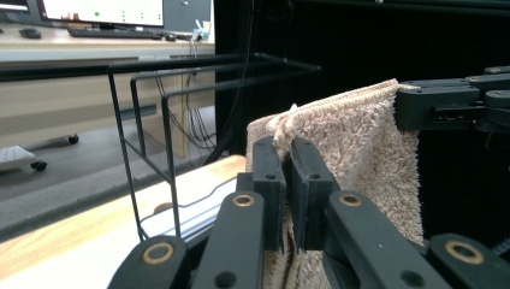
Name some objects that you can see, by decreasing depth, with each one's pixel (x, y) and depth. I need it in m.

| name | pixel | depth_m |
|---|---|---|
| black keyboard | [75, 33] | 1.215 |
| office desk | [30, 111] | 1.085 |
| black computer mouse | [27, 33] | 1.055 |
| office desk | [84, 251] | 0.355 |

